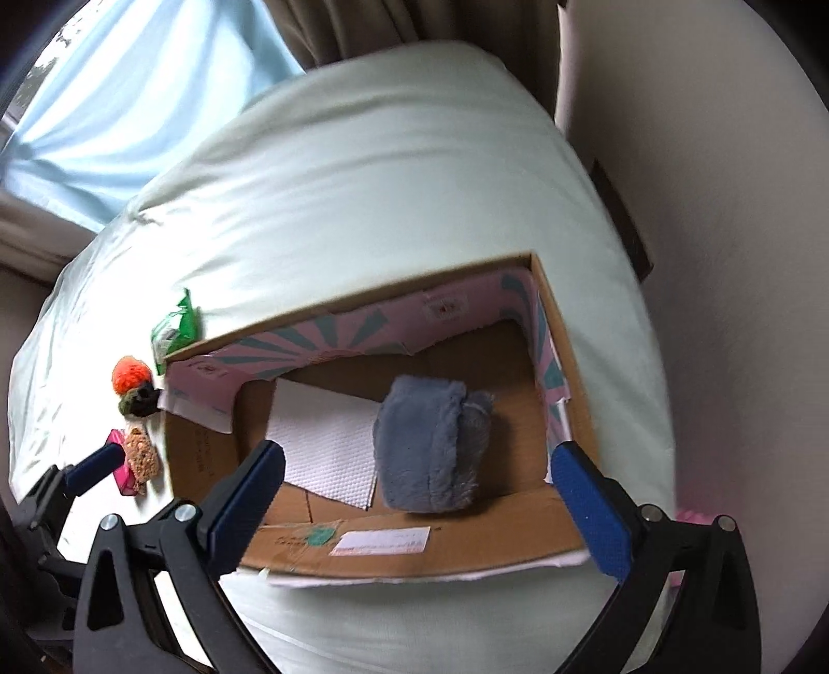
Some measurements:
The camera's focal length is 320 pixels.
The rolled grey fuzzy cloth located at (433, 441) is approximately 69 mm in width.
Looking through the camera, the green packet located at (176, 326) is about 292 mm away.
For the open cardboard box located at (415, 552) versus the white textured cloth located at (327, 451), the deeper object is the white textured cloth.
